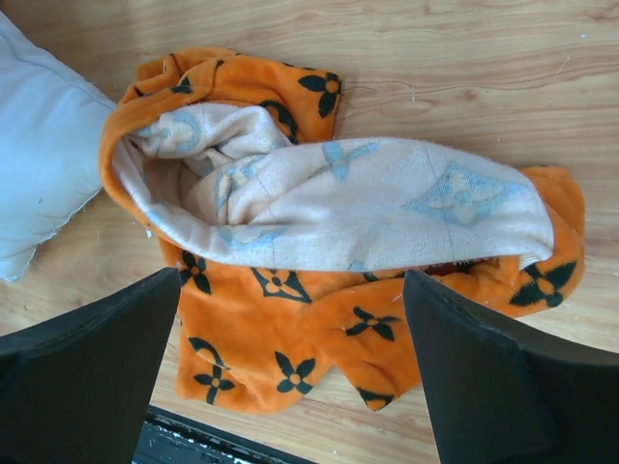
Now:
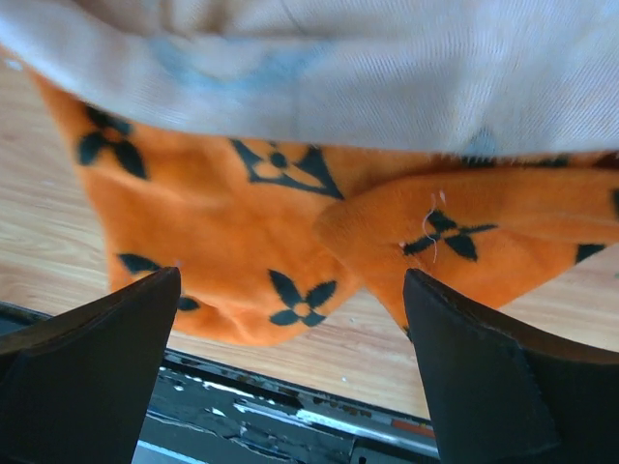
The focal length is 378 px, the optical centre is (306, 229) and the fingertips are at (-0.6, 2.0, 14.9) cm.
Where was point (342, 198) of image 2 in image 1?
[311, 303]
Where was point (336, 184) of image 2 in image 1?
[307, 294]
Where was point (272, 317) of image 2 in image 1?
[277, 386]
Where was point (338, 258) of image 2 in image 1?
[314, 343]
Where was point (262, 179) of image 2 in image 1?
[270, 293]
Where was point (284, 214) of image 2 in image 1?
[283, 315]
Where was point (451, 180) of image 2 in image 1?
[359, 289]
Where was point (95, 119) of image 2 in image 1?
[187, 262]
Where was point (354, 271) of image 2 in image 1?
[323, 350]
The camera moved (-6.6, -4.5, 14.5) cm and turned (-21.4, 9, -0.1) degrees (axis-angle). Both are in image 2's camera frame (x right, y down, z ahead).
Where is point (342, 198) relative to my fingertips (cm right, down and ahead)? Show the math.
Match in image 1: (311, 303)
Lens distortion: small
With the camera's turn undone = (311, 303) rotated by (21.4, -9, 0.1) degrees = (251, 160)
Shift in x = 251 − 342 = -91 px
Pixels from centre = 251 − 306 = -55 px
Depth = (focal length × move right − pixels from centre × move ahead) ÷ shift = (378 × (-6.6) − (-55) × 14.5) ÷ (-91) = (-2494.8 − (-797.5)) ÷ (-91) = -1697.3 ÷ (-91) = 18.7 cm
Right of the camera = (x − centre x) × depth ÷ focal length = (342 − 306) × 18.7 ÷ 378 = 1.8 cm
Down from the camera = (y − centre y) × depth ÷ focal length = (198 − 229) × 18.7 ÷ 378 = -1.5 cm
Offset = (right, down, depth) − fingertips = (1.8, -1.5, 18.7) − (-0.6, 2.0, 14.9) = (2.4, -3.5, 3.8) cm
Between the fingers? no
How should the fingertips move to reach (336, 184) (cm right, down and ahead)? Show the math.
Match in image 1: (307, 294)
Lens distortion: small
With the camera's turn undone = (307, 294) rotated by (21.4, -9, 0.1) degrees = (246, 151)
Shift in x = 246 − 336 = -90 px
Pixels from centre = 246 − 306 = -60 px
Depth = (focal length × move right − pixels from centre × move ahead) ÷ shift = (378 × (-6.6) − (-60) × 14.5) ÷ (-90) = (-2494.8 − (-870)) ÷ (-90) = -1624.8 ÷ (-90) = 18.1 cm
Right of the camera = (x − centre x) × depth ÷ focal length = (336 − 306) × 18.1 ÷ 378 = 1.4 cm
Down from the camera = (y − centre y) × depth ÷ focal length = (184 − 229) × 18.1 ÷ 378 = -2.2 cm
Offset = (right, down, depth) − fingertips = (1.4, -2.2, 18.1) − (-0.6, 2.0, 14.9) = (2.0, -4.2, 3.2) cm
Between the fingers? no
